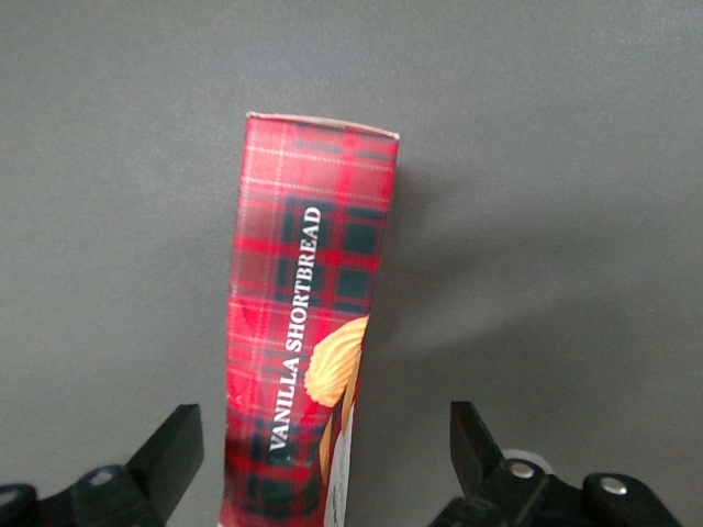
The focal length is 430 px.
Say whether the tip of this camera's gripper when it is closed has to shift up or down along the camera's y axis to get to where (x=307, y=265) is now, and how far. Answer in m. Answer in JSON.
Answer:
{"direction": "up", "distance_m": 0.053}

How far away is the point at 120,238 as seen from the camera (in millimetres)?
218

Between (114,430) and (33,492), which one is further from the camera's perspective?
(114,430)

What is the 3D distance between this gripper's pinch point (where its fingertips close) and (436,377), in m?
0.083

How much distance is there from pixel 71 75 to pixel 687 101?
29.5cm

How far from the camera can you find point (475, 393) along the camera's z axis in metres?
0.226

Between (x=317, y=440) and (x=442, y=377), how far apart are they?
4.76 inches

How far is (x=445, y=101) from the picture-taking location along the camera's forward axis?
20.3cm

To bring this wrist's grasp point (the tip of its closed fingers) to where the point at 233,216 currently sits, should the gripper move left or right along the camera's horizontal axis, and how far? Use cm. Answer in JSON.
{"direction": "left", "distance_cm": 4.9}

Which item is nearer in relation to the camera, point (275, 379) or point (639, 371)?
point (275, 379)

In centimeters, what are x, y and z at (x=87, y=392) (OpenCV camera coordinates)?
(-14.7, 6.8, 23.3)

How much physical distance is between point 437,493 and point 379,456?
40mm

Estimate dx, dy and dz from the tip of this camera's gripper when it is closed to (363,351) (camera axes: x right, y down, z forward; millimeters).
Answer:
(17, -9, 60)

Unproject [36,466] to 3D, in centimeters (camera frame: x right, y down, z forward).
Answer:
(-18.0, 11.2, 24.1)

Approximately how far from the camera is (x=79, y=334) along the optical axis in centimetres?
22.7

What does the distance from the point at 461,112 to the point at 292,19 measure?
0.091 meters

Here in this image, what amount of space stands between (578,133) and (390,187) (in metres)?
0.144

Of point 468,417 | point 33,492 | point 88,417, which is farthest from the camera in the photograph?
point 88,417

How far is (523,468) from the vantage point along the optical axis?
102 millimetres

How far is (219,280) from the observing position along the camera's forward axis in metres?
0.220

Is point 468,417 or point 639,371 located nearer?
point 468,417

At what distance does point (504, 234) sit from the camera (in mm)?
212

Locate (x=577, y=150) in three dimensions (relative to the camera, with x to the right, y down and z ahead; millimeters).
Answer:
(108, -57, 205)

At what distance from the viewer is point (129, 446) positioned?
237 millimetres

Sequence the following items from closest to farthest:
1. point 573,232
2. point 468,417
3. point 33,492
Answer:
point 33,492, point 468,417, point 573,232

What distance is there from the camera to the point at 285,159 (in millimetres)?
105

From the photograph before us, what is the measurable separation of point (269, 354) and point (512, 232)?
0.485 ft
